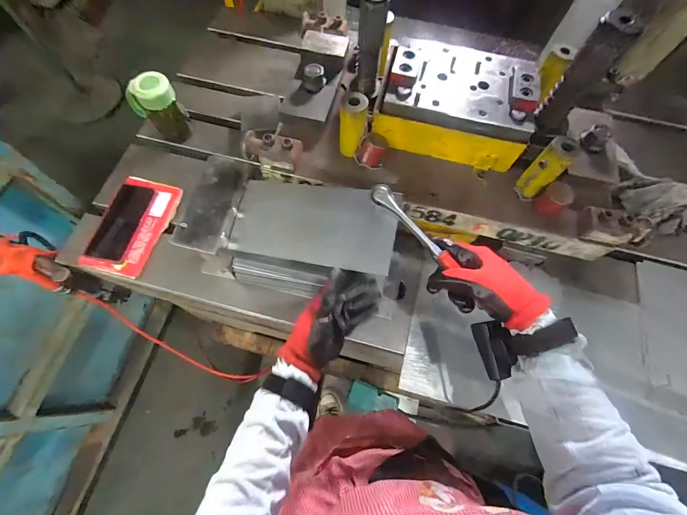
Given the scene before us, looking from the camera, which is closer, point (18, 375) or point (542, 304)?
point (542, 304)

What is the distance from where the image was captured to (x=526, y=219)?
511 mm

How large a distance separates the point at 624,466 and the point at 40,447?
1.434 meters

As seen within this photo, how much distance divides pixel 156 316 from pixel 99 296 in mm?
832

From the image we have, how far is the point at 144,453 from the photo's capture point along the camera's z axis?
53.90 inches

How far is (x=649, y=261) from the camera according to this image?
627 mm

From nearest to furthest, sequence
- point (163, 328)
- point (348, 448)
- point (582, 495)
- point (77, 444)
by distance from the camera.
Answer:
point (582, 495) → point (348, 448) → point (77, 444) → point (163, 328)

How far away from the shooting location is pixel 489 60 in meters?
0.507

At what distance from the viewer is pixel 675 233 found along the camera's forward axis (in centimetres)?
65.3

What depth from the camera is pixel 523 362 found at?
0.358m

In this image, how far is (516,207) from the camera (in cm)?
51.3

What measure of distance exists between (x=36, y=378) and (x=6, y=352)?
12.7 centimetres

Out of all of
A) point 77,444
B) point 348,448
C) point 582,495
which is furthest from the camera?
point 77,444

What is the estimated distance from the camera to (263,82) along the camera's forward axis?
782 millimetres

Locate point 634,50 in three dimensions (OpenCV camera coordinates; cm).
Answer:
(71.1, -50.6, 76.6)

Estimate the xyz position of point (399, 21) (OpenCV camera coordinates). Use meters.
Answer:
(0.218, -0.919, 1.221)

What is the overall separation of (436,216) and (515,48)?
116.7 centimetres

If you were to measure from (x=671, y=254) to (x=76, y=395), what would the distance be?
1719 mm

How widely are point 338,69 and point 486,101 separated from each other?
10.72 inches

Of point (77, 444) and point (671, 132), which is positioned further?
point (77, 444)

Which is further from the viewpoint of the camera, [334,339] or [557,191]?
[557,191]

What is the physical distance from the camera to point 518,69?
0.494 metres

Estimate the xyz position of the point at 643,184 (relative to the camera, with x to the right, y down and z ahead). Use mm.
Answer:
(582, -141, 608)
